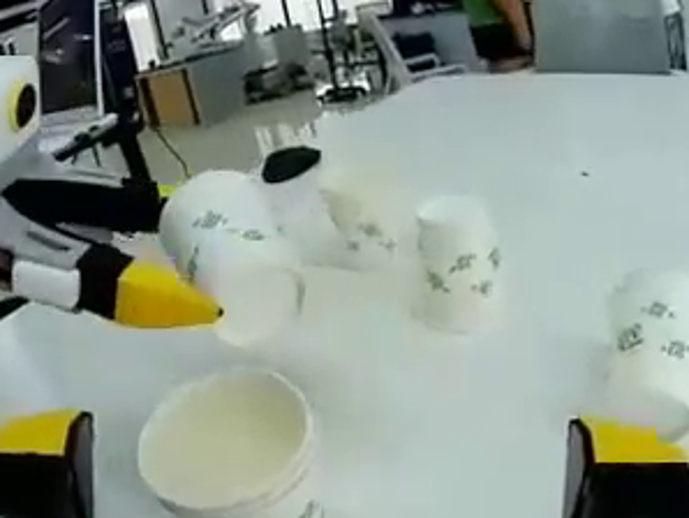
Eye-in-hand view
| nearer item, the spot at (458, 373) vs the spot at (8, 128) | spot at (8, 128) |
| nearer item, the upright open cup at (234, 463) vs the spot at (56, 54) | upright open cup at (234, 463) |
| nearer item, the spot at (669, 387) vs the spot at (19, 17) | spot at (669, 387) |
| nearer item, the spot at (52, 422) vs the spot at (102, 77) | spot at (52, 422) |
